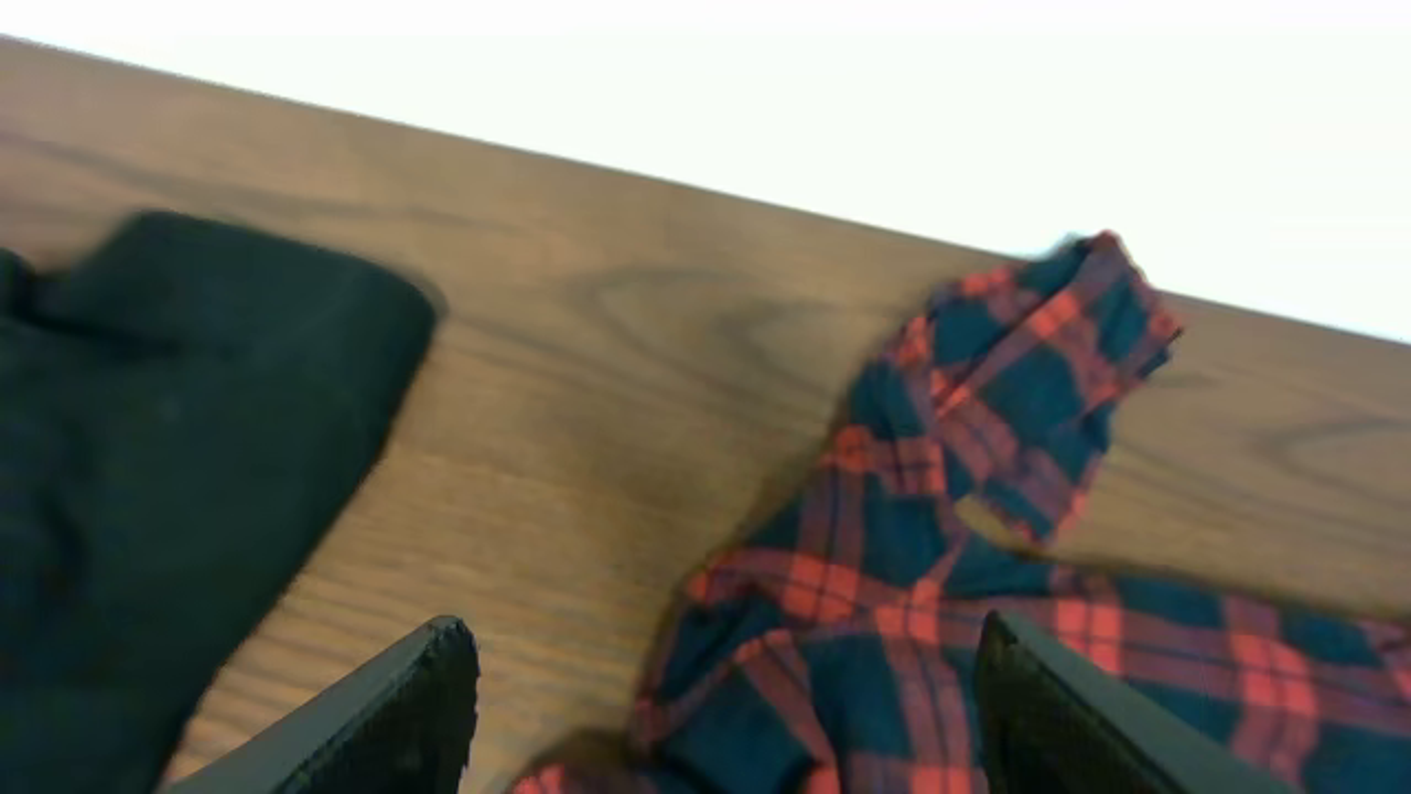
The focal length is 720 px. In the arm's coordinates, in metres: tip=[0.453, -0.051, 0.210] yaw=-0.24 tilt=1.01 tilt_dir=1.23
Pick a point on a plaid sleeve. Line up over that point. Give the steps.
Plaid sleeve: at (1004, 387)
Going straight down, the gripper lands at: (617, 768)
Gap right in the image ≈ 0.175 m
Gap up in the image ≈ 0.168 m
Image right, in the arm's axes = (cos(yaw), sin(yaw)) = (cos(-0.24), sin(-0.24)) = (0.971, -0.238)
Image up, in the arm's axes = (-sin(yaw), cos(yaw)) = (0.238, 0.971)
Move = gap right · image right + gap up · image up = 0.175 · (0.971, -0.238) + 0.168 · (0.238, 0.971) = (0.210, 0.121) m
New position = tip + move = (0.453, -0.051) + (0.210, 0.121) = (0.663, 0.070) m
Distance to move = √(0.210² + 0.121²) = 0.242 m
Lined up to begin with (within 0.02 m)? 0.242 ≥ 0.02, so no
